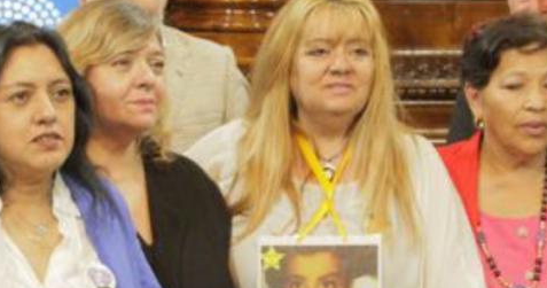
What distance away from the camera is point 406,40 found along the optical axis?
219 inches

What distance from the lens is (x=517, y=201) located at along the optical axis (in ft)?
11.0

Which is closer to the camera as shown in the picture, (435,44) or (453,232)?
(453,232)

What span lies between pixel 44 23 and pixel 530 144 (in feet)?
6.82

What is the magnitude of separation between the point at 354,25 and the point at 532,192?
51 centimetres

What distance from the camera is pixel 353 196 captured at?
322cm

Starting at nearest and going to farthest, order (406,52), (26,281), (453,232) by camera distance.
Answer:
1. (26,281)
2. (453,232)
3. (406,52)

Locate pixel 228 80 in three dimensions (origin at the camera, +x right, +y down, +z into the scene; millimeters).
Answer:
(-111, -156, 4159)

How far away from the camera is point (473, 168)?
3.39 metres

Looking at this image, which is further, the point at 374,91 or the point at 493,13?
the point at 493,13

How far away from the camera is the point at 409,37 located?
18.2ft

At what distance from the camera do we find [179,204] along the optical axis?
10.4 ft

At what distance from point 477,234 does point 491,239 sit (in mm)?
30

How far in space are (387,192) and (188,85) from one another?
1.03 metres

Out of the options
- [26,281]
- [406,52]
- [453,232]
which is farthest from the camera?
[406,52]

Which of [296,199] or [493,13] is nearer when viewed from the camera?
[296,199]

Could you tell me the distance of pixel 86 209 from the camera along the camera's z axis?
9.38 feet

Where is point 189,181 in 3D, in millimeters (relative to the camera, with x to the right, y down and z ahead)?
(-160, 72, 3196)

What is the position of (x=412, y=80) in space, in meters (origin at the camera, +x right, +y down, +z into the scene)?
(0.45, -0.20, 5.44)

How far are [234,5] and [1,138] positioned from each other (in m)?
2.64

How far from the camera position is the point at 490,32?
3376 millimetres

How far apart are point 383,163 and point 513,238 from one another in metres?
0.31

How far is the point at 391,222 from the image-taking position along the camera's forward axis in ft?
10.4
